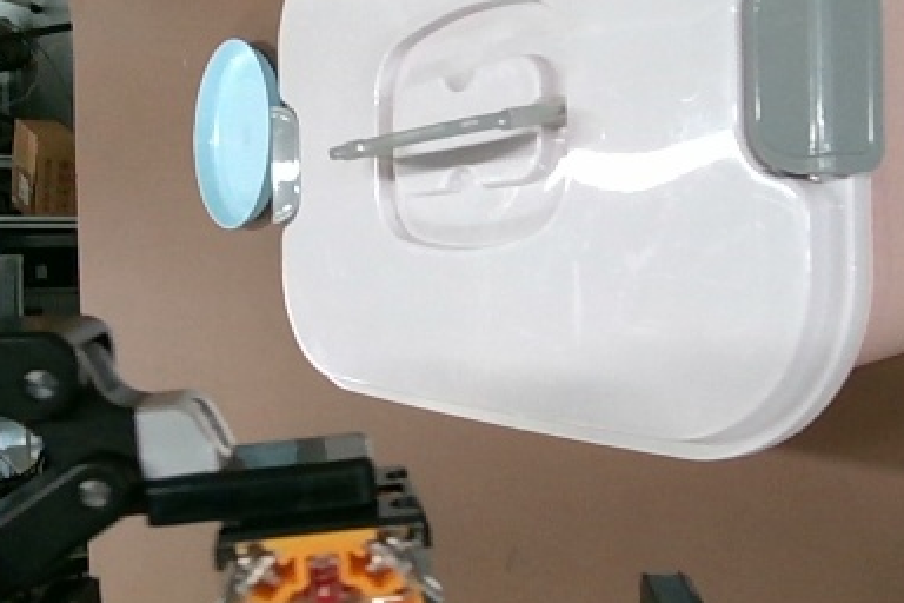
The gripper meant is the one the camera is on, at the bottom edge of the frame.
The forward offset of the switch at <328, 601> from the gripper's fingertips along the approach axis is 0.019m.
